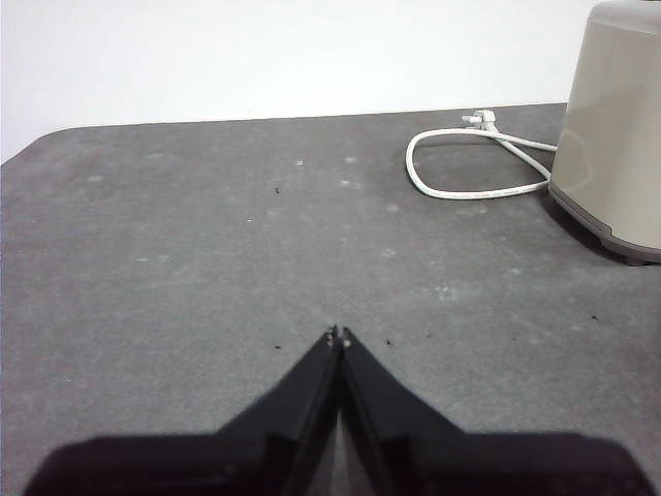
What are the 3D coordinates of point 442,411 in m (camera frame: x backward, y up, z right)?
(-0.261, -0.090, 0.058)

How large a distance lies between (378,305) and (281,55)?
0.510m

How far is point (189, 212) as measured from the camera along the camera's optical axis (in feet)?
1.557

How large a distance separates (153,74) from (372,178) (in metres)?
0.395

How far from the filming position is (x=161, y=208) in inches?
19.00

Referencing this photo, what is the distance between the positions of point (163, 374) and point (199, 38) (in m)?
0.558

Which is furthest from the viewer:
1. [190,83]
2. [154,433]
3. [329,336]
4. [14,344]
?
[190,83]

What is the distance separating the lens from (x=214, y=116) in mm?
745

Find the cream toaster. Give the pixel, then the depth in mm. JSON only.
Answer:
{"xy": [615, 124], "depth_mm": 353}

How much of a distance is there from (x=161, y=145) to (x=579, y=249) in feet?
1.745

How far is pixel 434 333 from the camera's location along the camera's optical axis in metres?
0.315

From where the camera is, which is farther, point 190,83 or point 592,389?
point 190,83

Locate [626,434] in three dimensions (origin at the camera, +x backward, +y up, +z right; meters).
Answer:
(-0.245, -0.097, 0.150)

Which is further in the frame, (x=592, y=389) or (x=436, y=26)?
(x=436, y=26)

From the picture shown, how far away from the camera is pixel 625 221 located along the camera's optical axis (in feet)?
1.187

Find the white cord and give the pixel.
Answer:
(465,171)

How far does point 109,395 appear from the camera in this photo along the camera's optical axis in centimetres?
27.5

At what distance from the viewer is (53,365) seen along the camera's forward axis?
0.296 m

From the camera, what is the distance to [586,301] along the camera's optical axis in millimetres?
340
